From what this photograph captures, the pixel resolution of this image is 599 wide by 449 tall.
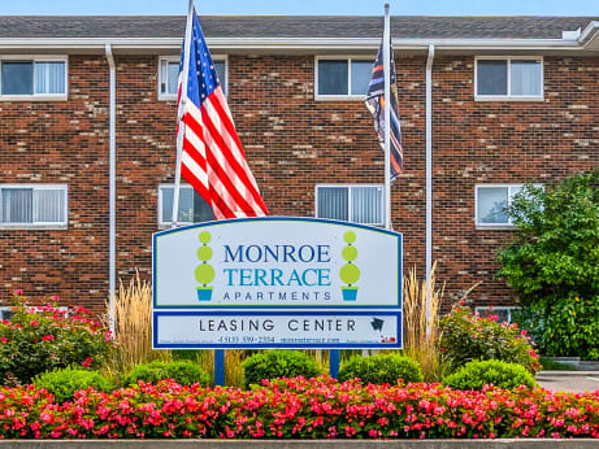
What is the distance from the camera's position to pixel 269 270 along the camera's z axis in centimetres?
886

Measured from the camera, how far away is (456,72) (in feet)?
69.4

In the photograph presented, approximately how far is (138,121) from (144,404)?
44.9ft

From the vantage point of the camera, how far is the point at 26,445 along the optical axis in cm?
754

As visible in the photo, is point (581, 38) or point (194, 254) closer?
point (194, 254)

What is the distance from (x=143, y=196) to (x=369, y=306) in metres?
12.7

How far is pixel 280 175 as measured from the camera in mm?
20989

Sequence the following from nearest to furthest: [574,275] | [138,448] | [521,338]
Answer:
[138,448] < [521,338] < [574,275]

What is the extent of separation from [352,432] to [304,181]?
13.4m

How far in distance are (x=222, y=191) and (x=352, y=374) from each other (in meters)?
3.88

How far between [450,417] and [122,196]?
550 inches

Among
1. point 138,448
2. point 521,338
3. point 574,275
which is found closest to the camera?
point 138,448

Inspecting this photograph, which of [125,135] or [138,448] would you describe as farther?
[125,135]

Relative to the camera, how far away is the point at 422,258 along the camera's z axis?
21.0 m

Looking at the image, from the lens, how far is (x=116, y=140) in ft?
68.5

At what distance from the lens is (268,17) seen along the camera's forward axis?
23950 mm

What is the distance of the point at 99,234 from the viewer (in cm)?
2083

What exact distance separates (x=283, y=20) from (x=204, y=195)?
12.4m

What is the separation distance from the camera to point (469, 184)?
21.0 meters

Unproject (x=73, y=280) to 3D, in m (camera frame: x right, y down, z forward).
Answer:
(-4.54, 1.13, 20.73)

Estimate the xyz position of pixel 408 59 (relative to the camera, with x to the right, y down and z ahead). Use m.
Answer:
(2.24, -3.41, 21.17)

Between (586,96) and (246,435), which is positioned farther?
(586,96)

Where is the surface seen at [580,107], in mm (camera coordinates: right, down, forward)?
(5718, -2401, 21112)
